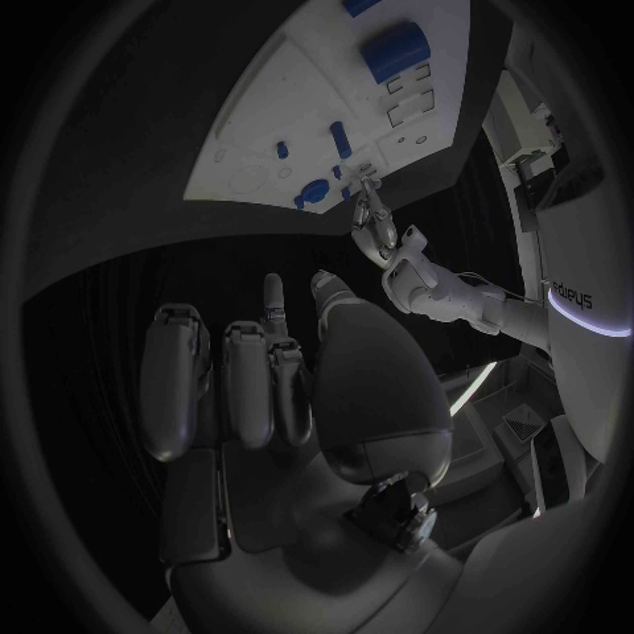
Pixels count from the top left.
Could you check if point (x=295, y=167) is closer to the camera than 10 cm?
No
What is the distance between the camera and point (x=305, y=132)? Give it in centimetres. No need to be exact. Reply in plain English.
Along the camera's viewing axis, point (x=305, y=132) is 17 cm out.
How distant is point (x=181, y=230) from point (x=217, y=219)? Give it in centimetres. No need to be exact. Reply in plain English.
A straight line from point (x=217, y=219) to point (x=181, y=230) would be 7 cm long.
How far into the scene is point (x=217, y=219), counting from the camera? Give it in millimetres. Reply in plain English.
The range from the camera to point (x=217, y=219) is 308 mm.
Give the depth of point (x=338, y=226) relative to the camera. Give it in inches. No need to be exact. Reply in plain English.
The distance between the lens and point (x=338, y=226) is 26 in.
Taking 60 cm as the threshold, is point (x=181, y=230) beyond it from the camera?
No
